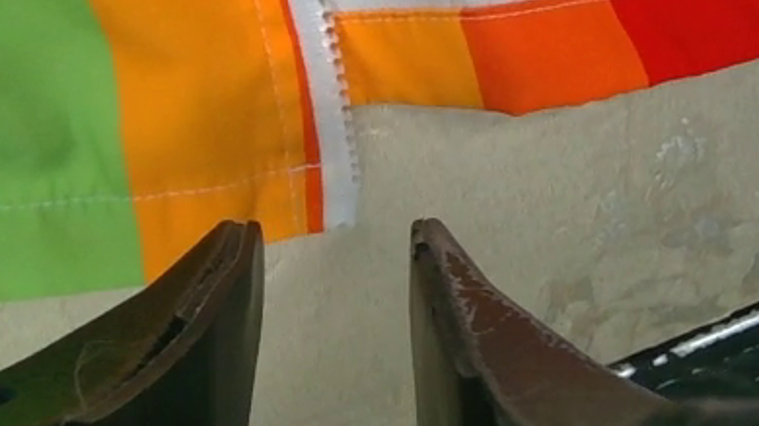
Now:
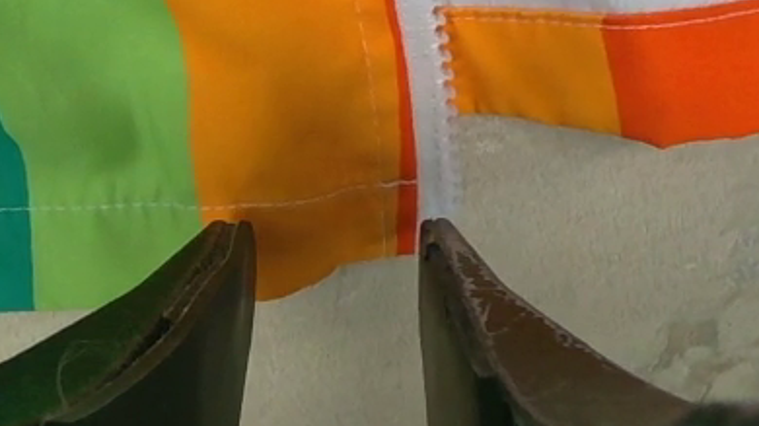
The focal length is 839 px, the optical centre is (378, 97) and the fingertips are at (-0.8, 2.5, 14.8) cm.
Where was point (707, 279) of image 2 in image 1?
[578, 240]
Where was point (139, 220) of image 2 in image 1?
[77, 214]
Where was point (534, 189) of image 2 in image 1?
[422, 168]
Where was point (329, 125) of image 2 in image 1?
[241, 118]
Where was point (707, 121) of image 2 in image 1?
[552, 92]
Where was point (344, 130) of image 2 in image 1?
[254, 122]
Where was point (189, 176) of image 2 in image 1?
[121, 170]
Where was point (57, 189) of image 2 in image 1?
[3, 190]
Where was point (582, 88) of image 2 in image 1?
[450, 71]
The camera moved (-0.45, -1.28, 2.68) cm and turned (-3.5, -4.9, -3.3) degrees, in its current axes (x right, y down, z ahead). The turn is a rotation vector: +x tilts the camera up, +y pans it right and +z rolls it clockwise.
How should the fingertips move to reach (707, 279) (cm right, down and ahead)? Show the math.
In image 1: (578, 240)
Lens distortion: small
With the camera's turn undone = (578, 240) rotated by (3.5, 4.9, 3.3) degrees = (646, 204)
Shift in y = 204 − 279 = -75 px
Pixels from centre = 204 − 97 = 107 px
Depth = (focal length × move down − pixels from centre × move ahead) / shift = (839 × (-1.28) − 107 × 2.68) / (-75) = (-1073.92 − 286.76) / (-75) = -1360.68 / (-75) = 18.1 cm
Right of the camera = (x − centre x) × depth / focal length = (707 − 378) × 18.1 / 839 = 7.1 cm
Down from the camera = (y − centre y) × depth / focal length = (279 − 97) × 18.1 / 839 = 3.9 cm
From the fingertips = (right, down, depth) − fingertips = (7.1, 3.9, 18.1) − (-0.8, 2.5, 14.8) = (7.9, 1.4, 3.3) cm
Between the fingers? no
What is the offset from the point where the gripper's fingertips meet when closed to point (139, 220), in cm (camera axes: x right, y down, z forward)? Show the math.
In image 1: (77, 214)
Lens distortion: small
With the camera's turn undone = (77, 214) rotated by (3.5, 4.9, 3.3) degrees = (153, 145)
Shift in y = 145 − 220 = -75 px
Pixels from centre = 145 − 97 = 48 px
Depth = (focal length × move down − pixels from centre × move ahead) / shift = (839 × (-1.28) − 48 × 2.68) / (-75) = (-1073.92 − 128.64) / (-75) = -1202.56 / (-75) = 16.0 cm
Right of the camera = (x − centre x) × depth / focal length = (139 − 378) × 16.0 / 839 = -4.6 cm
Down from the camera = (y − centre y) × depth / focal length = (220 − 97) × 16.0 / 839 = 2.3 cm
From the fingertips = (right, down, depth) − fingertips = (-4.6, 2.3, 16.0) − (-0.8, 2.5, 14.8) = (-3.8, -0.2, 1.2) cm
Between the fingers? maybe
